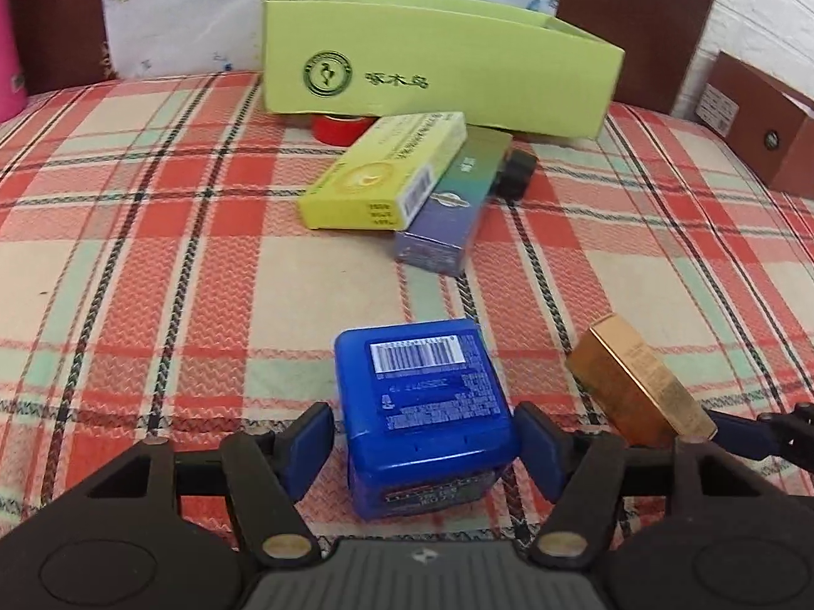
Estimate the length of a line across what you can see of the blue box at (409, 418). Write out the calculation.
Real span: about 5.1 cm
Endpoints: (343, 427), (508, 407)
Span in the image = sqrt((508 - 343)^2 + (427 - 407)^2) = 166 px
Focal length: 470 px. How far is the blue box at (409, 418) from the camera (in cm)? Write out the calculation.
Distance from the camera = focal length * real span / span in the image = 470 * 5.1 / 166 = 14.4 cm
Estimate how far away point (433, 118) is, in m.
0.306
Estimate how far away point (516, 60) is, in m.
0.311
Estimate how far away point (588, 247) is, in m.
0.301
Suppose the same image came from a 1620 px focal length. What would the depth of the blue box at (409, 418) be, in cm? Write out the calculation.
Distance from the camera = focal length * real span / span in the image = 1620 * 5.1 / 166 = 49.8 cm
